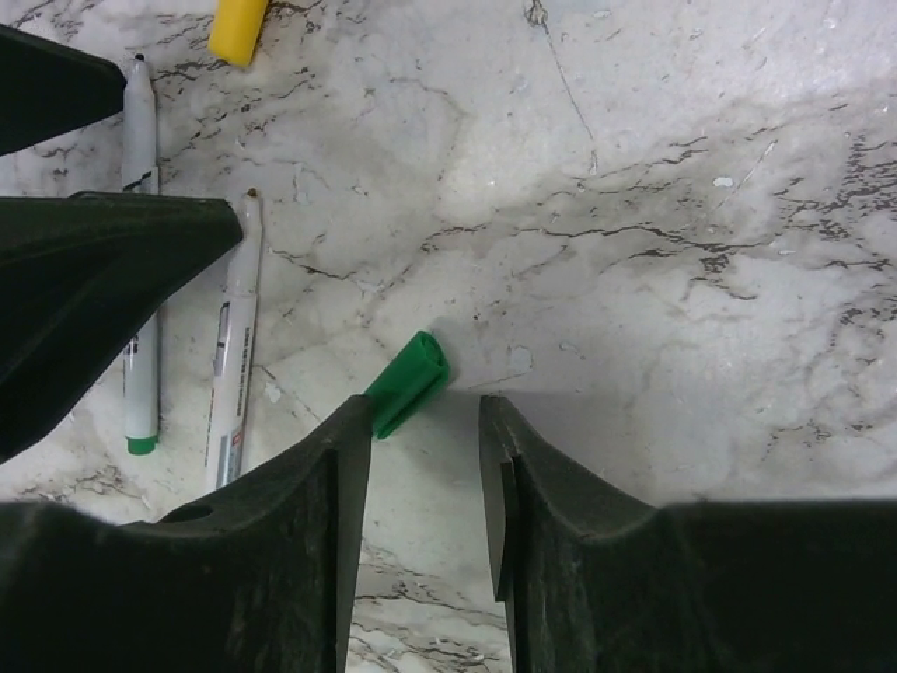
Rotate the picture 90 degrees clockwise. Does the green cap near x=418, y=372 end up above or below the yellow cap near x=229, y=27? below
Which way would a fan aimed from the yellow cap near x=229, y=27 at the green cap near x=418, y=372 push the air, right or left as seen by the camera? right
